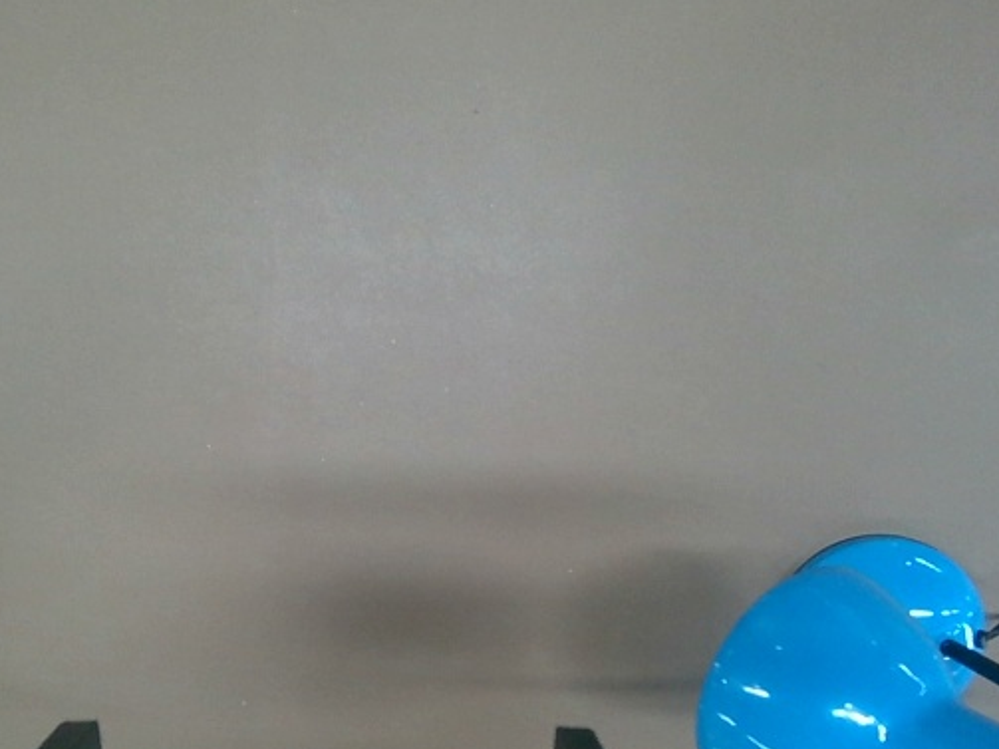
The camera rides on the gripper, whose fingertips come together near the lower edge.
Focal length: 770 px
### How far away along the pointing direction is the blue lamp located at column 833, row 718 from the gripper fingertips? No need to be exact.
Looking down the gripper's axis, the fingertips are behind the blue lamp located at column 833, row 718 by 13 cm.

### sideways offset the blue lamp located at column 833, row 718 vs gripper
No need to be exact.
The lateral offset of the blue lamp located at column 833, row 718 from the gripper fingertips is 19 cm to the right.

